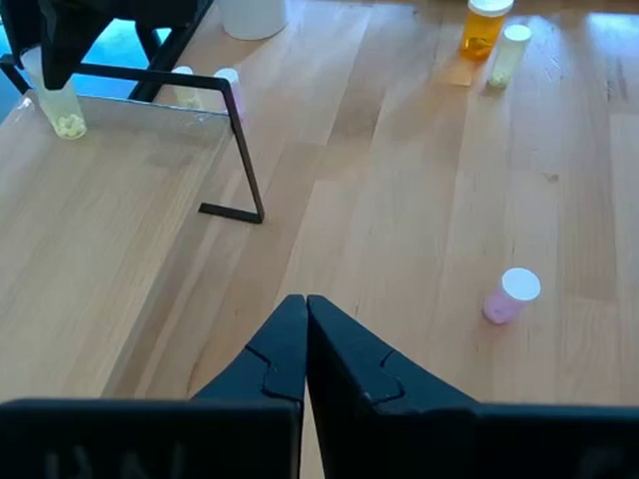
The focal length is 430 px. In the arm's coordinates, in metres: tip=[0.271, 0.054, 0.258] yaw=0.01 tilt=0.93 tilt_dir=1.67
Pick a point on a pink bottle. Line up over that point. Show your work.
Pink bottle: pixel (518, 290)
Where the gripper would land: (320, 455)
Error right in the image: about 0.152 m
Error up in the image: about 0.098 m
Image right, in the arm's axes = (cos(yaw), sin(yaw)) = (cos(0.01), sin(0.01)) = (1.000, 0.010)
Image up, in the arm's axes = (-sin(yaw), cos(yaw)) = (-0.010, 1.000)
Move = error right * image right + error up * image up = 0.152 * (1.000, 0.010) + 0.098 * (-0.010, 1.000) = (0.151, 0.100) m
Target = tip + move = (0.271, 0.054) + (0.151, 0.100) = (0.422, 0.154) m
Length of the move = sqrt(0.151^2 + 0.100^2) = 0.181 m
Lined up already (within 0.02 m)? 0.181 >= 0.02, so no
